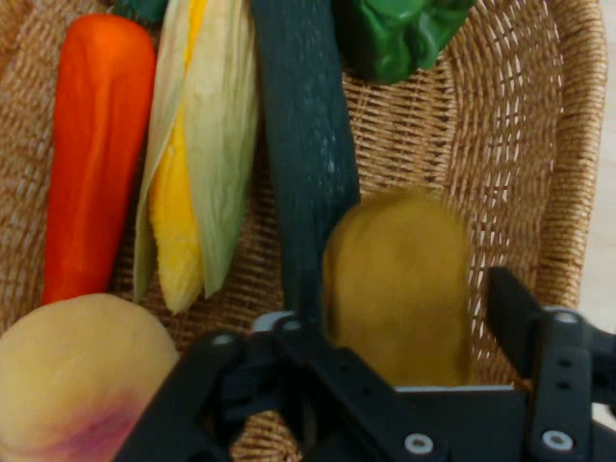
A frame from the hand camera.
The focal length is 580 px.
distance camera to pixel (453,422)	11 centimeters
